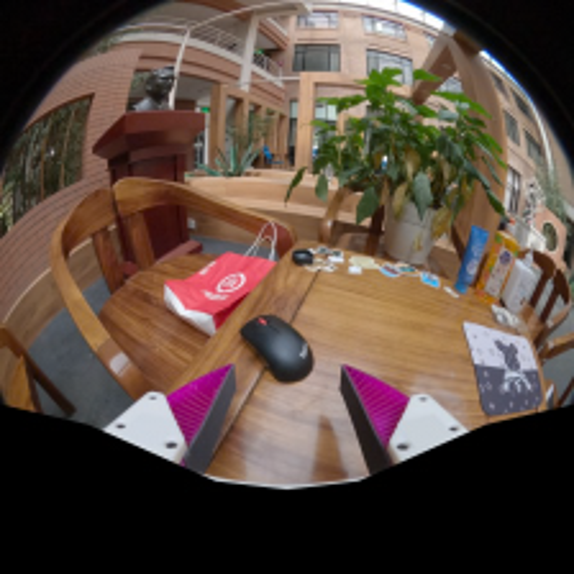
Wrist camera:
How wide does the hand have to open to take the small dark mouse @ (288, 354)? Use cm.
approx. 4.7 cm
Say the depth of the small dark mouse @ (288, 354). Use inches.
approx. 9.2 in
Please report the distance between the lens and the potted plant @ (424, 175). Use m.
approx. 0.558 m
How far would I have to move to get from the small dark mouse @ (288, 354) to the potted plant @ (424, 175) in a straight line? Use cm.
approx. 69.8 cm
